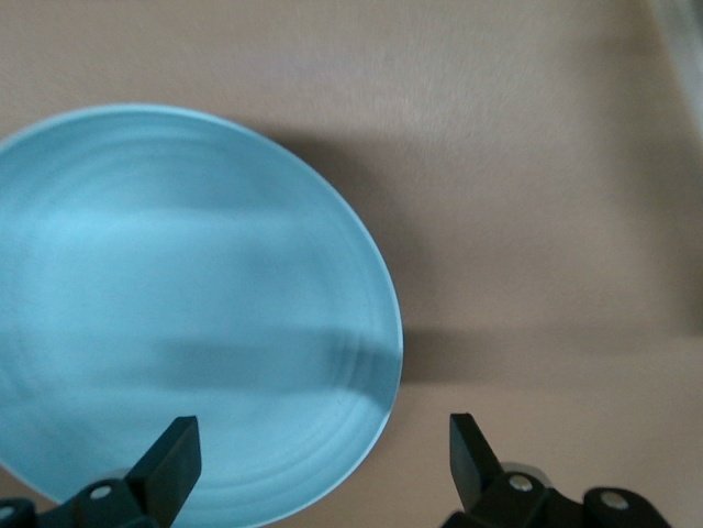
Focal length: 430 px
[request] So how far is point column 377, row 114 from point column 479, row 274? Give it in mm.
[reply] Around 87 mm, point to point.
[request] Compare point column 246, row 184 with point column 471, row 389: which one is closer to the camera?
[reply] point column 246, row 184
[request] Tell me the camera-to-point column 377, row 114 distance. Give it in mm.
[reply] 181 mm, roughly.
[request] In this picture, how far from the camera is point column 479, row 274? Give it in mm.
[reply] The camera is 202 mm from point column 479, row 274.
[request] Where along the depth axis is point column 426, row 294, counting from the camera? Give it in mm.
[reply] It's 205 mm away.
